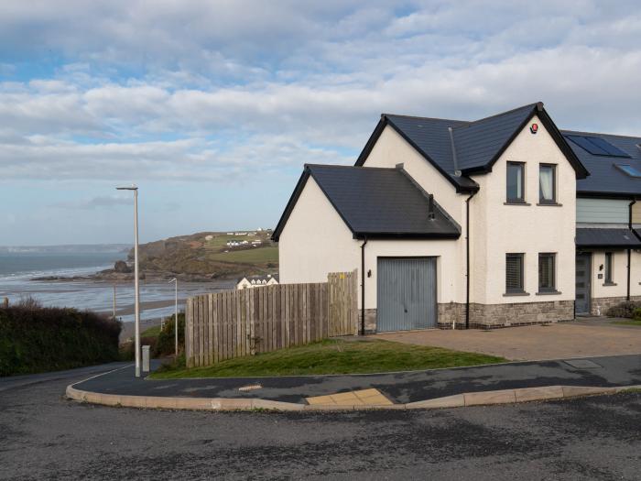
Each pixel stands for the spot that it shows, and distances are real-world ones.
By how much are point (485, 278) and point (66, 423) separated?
13831 millimetres

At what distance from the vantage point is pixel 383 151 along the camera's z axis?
986 inches

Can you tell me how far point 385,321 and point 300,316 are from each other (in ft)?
10.6

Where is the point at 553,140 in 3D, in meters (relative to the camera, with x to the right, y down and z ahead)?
(8.10, -3.47, 21.45)

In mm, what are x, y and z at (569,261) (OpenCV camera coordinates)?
(8795, 745, 21844)

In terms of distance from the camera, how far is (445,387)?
11438mm

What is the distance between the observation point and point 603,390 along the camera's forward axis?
1137cm

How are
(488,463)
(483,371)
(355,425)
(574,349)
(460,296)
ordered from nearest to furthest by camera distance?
1. (488,463)
2. (355,425)
3. (483,371)
4. (574,349)
5. (460,296)

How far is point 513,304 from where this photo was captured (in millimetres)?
20688

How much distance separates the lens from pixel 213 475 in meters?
7.31

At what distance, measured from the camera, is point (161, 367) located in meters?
17.2

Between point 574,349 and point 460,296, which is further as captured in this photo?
point 460,296

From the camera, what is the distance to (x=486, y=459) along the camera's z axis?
7715 mm

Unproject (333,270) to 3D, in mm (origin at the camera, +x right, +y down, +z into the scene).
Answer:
(445, 1013, 20703)

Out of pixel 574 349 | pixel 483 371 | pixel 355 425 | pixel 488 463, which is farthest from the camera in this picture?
pixel 574 349

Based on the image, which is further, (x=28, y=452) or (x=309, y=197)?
(x=309, y=197)

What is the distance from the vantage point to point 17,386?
17.2 m

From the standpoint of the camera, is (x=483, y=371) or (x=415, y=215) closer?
(x=483, y=371)

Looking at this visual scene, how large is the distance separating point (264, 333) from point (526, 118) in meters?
11.3

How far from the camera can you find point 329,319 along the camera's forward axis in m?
18.5

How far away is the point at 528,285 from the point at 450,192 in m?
4.14

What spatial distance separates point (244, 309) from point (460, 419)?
27.4ft

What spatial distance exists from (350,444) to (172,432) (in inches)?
111
